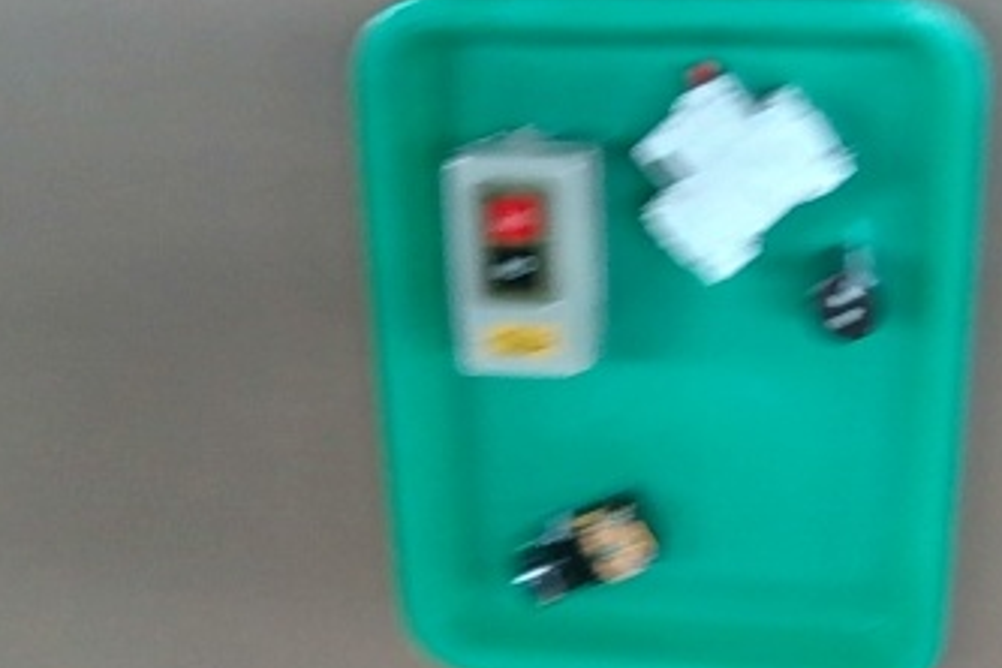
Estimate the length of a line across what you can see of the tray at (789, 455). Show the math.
Physical span ≈ 26.4 cm
Opposite edges: (377, 347), (967, 347)
Span in pixels = 967 - 377 = 590 px
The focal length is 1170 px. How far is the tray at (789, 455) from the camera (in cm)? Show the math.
Distance from the camera = focal length * physical span / span in pixels = 1170 * 26.4 / 590 = 52.4 cm
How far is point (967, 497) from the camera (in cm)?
55.3
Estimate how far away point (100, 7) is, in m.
0.528
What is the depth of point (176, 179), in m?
0.552
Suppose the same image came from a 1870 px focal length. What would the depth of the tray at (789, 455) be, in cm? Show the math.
Distance from the camera = focal length * physical span / span in pixels = 1870 * 26.4 / 590 = 83.7 cm
